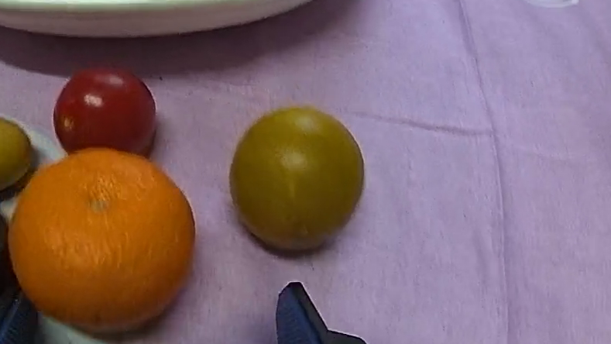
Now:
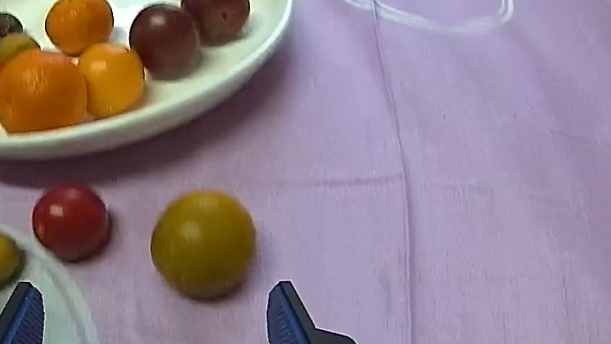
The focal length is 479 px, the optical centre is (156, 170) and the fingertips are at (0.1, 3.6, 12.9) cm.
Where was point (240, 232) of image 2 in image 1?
[349, 167]
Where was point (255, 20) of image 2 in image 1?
out of view
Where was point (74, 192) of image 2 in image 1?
[116, 79]
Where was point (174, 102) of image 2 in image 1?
out of view
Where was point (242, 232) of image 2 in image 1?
[352, 169]
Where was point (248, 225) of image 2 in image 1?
[358, 160]
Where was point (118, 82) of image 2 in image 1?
out of view
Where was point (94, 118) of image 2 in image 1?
out of view
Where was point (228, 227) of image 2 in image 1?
[335, 159]
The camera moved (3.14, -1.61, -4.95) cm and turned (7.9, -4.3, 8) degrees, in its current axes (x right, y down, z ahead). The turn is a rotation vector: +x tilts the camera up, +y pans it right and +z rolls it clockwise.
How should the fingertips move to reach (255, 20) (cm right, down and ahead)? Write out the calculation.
Same point in image 1: out of view, so can't triangulate
Estimated depth ≈ 28.3 cm
Right of the camera ≈ 6.2 cm
Down from the camera ≈ -9.3 cm
Offset = (right, down, depth) − fingertips = (6.2, -9.3, 28.3) − (0.1, 3.6, 12.9) = (6.1, -12.9, 15.4) cm
Would the fingertips close on that exact spot? no
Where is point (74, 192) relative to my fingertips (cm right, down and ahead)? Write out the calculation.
Same point in image 1: (116, 79)
Lens distortion: small
Without the rotation = (116, 79) rotated by (-7.9, 4.3, -8) degrees = (145, 150)
Shift in x = 145 − 74 = 71 px
Pixels from centre = 145 − 156 = -11 px
Depth = (focal length × move right − pixels from centre × move ahead) / shift = (479 × 3.14 − (-11) × (-4.95)) / 71 = (1504.06 − 54.45) / 71 = 1449.61 / 71 = 20.4 cm
Right of the camera = (x − centre x) × depth / focal length = (74 − 156) × 20.4 / 479 = -3.5 cm
Down from the camera = (y − centre y) × depth / focal length = (192 − 170) × 20.4 / 479 = 0.9 cm
Offset = (right, down, depth) − fingertips = (-3.5, 0.9, 20.4) − (0.1, 3.6, 12.9) = (-3.6, -2.7, 7.5) cm
Would the fingertips close on that exact spot? no
